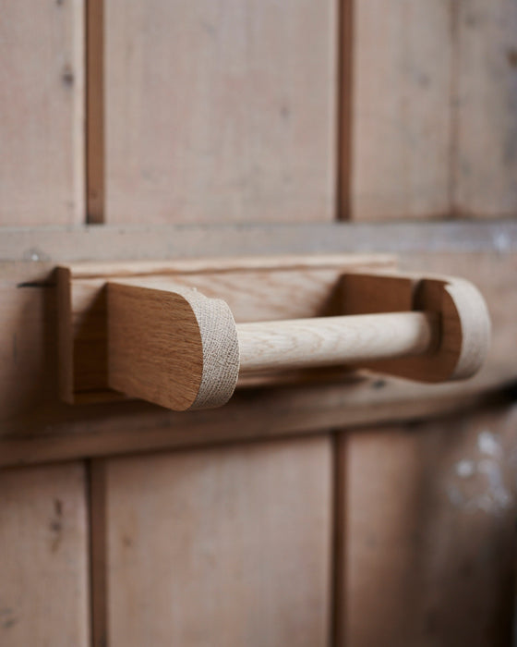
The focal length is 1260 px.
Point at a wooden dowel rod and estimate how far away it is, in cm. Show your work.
Position in the image: (333, 340)
Opposite edges: (239, 349), (435, 331)
Size in pixels = √((435 - 239)² + (349 - 331)²) = 197 px
Real size ≈ 9.3 cm
Distance = focal length × real size / size in pixels = 1260 × 9.3 / 197 = 59.5 cm
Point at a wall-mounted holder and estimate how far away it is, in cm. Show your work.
Position in the image: (257, 326)
Opposite edges: (61, 334), (486, 315)
Size in pixels = √((486 - 61)² + (334 - 315)²) = 425 px
Real size ≈ 20.8 cm
Distance = focal length × real size / size in pixels = 1260 × 20.8 / 425 = 61.7 cm
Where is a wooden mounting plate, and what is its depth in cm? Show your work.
Position in the image: (212, 279)
Opposite edges: (60, 332), (395, 265)
Size in pixels = √((395 - 60)² + (332 - 265)²) = 342 px
Real size ≈ 17.4 cm
Distance = focal length × real size / size in pixels = 1260 × 17.4 / 342 = 64.1 cm
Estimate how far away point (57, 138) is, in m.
0.631
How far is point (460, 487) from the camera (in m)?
0.775
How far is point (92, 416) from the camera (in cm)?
63.8
